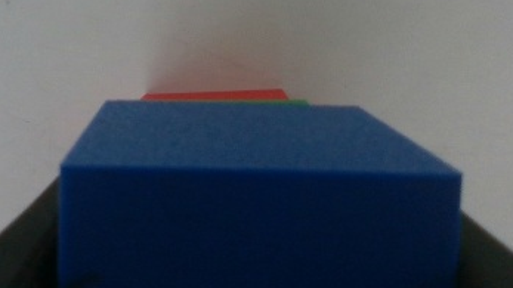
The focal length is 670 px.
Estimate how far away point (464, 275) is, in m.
0.086
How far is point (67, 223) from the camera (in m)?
0.089
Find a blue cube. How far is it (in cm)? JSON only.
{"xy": [260, 211], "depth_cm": 8.9}
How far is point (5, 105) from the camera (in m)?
0.238
